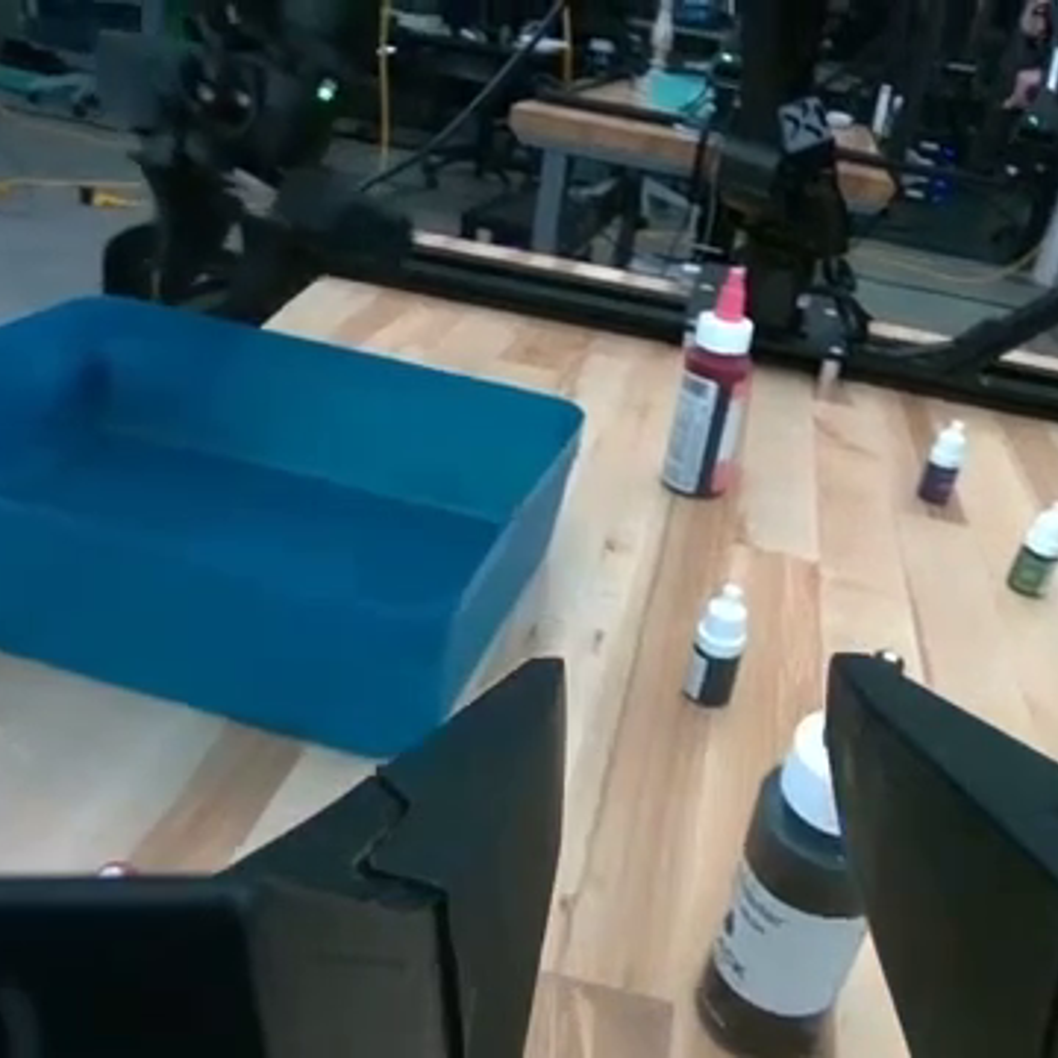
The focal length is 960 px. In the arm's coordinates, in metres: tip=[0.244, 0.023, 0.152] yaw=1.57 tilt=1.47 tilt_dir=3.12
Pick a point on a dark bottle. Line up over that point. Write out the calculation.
Dark bottle: pixel (774, 900)
Where the gripper would land: below the image
Offset right in the image ~ 0.044 m
Offset up in the image ~ 0.071 m
Image right, in the arm's axes = (cos(yaw), sin(yaw)) = (cos(1.57), sin(1.57)) = (0.001, 1.000)
Image up, in the arm's axes = (-sin(yaw), cos(yaw)) = (-1.000, 0.001)
Move = offset right * image right + offset up * image up = 0.044 * (0.001, 1.000) + 0.071 * (-1.000, 0.001) = (-0.071, 0.044) m
Target = tip + move = (0.244, 0.023) + (-0.071, 0.044) = (0.173, 0.067) m
Length of the move = sqrt((-0.071)**2 + 0.044**2) = 0.084 m
Lined up already (within 0.02 m)? 0.084 >= 0.02, so no
